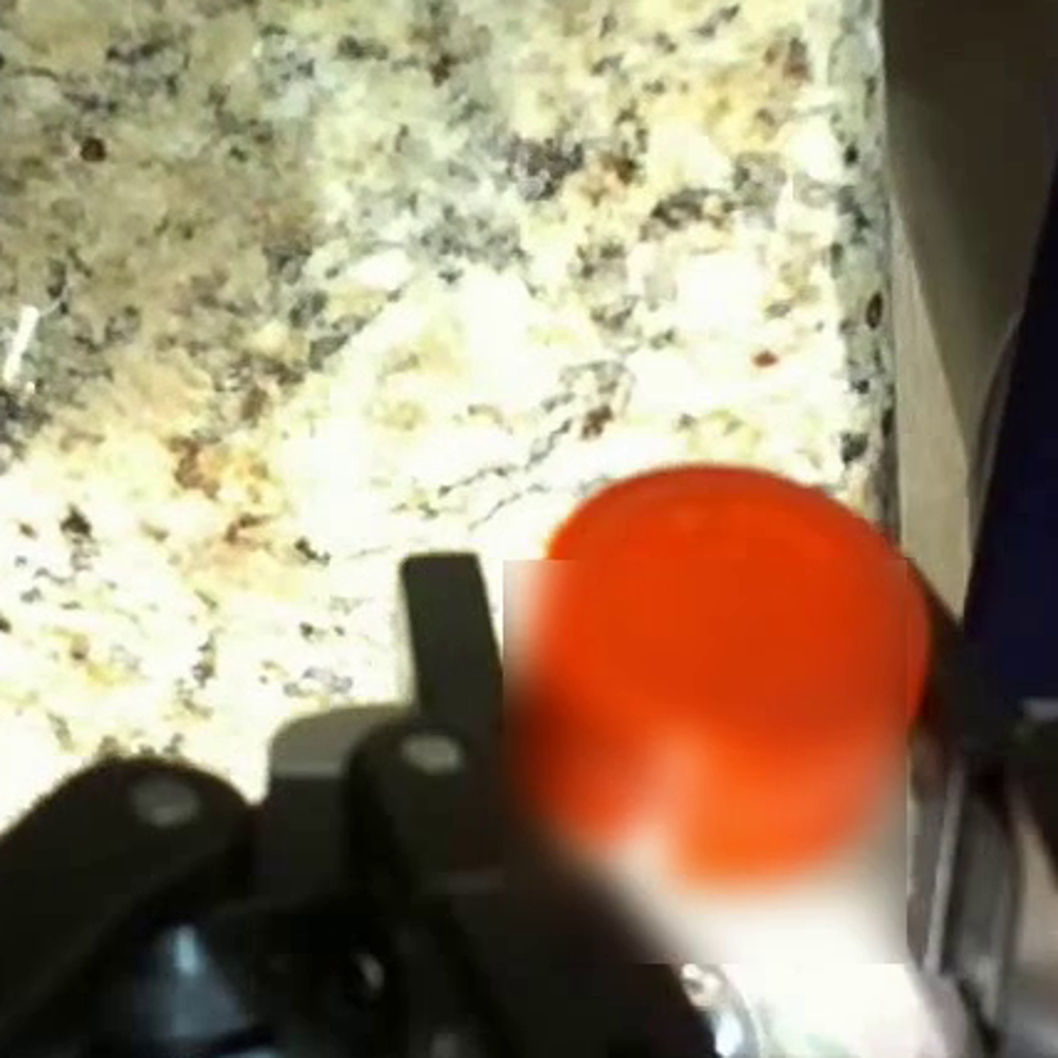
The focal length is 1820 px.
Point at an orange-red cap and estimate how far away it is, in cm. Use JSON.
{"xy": [719, 630], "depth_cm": 14.1}
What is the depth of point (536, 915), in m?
0.101
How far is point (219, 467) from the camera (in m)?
0.357
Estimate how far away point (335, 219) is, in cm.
32.8
